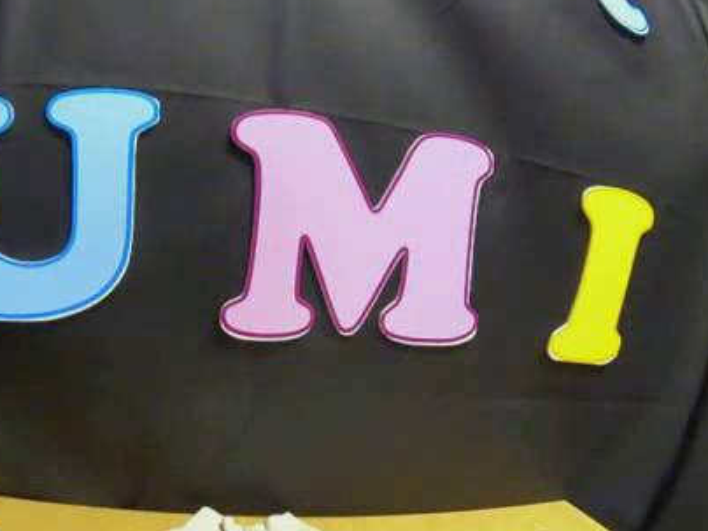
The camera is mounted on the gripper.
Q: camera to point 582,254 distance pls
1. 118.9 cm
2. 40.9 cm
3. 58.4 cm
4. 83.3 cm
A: 4.
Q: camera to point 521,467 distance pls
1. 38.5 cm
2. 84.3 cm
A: 2.
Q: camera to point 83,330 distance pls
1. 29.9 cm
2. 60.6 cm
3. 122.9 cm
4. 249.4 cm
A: 2.
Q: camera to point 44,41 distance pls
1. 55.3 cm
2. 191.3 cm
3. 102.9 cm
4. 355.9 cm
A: 1.
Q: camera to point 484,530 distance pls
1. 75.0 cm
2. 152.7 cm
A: 1.
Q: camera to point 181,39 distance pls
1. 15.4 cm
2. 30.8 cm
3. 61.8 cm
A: 3.
